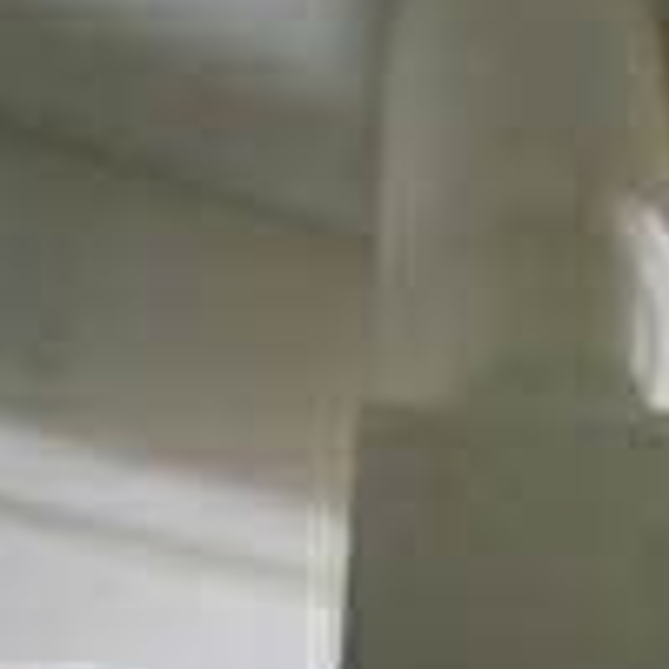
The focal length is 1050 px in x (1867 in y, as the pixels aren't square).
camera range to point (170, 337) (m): 0.124
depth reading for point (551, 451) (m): 0.075
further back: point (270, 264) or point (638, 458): point (270, 264)
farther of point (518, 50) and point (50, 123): point (50, 123)
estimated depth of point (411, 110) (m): 0.109
